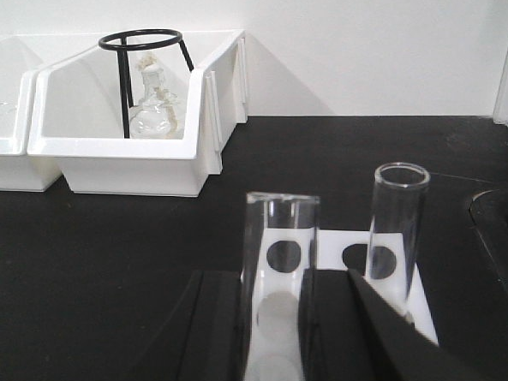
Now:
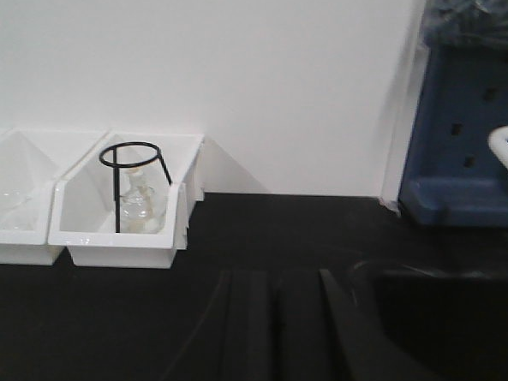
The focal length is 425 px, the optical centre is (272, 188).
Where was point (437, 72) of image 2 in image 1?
out of view
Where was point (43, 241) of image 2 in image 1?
[20, 151]
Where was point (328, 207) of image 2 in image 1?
[418, 128]
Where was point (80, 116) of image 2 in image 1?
[89, 11]
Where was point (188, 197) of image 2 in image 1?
[223, 108]
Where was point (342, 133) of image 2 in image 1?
[441, 17]
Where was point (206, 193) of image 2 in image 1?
[249, 117]
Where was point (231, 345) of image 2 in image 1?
on the gripper
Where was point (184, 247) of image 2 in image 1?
[218, 171]
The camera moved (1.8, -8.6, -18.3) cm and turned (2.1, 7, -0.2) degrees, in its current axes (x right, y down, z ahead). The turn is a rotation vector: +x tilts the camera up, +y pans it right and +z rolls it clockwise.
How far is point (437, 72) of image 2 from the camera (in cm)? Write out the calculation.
In image 1: out of view, so can't triangulate
Depth by eye ≈ 61.7 cm
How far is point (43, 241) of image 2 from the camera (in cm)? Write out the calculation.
In image 1: (20, 151)
Lens distortion: small
Without the rotation = (20, 151) rotated by (-2.1, -7, 0.2) degrees = (-55, 163)
Shift in x = -55 - 43 = -98 px
Pixels from centre = -55 - 272 = -327 px
Depth = (focal length * move right - pixels from centre * move ahead) / shift = (425 * 1.8 - (-327) * (-18.3)) / (-98) = (765 - 5984.1) / (-98) = -5219.1 / (-98) = 53.3 cm
